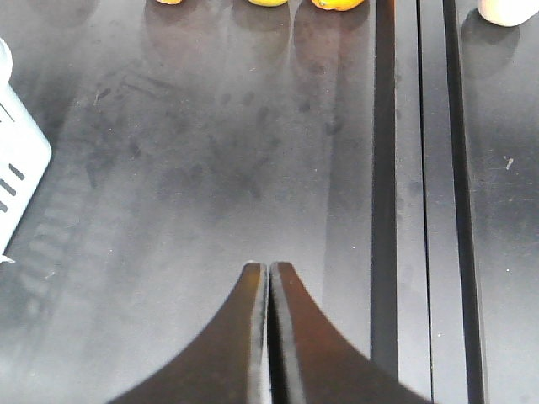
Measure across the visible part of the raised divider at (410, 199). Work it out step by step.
Actual span: about 2.2 cm
Opposite edges: (396, 200), (423, 199)
Apparent span = sqrt((423 - 396)^2 + (200 - 199)^2) = 27 px
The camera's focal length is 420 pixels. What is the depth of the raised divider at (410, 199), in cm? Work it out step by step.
Distance from the camera = focal length * actual span / apparent span = 420 * 2.2 / 27 = 34.2 cm
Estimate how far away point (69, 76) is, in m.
0.48
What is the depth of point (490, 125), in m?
0.47
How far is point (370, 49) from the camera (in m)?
0.51
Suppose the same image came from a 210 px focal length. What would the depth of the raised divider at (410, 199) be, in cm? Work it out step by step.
Distance from the camera = focal length * actual span / apparent span = 210 * 2.2 / 27 = 17.1 cm
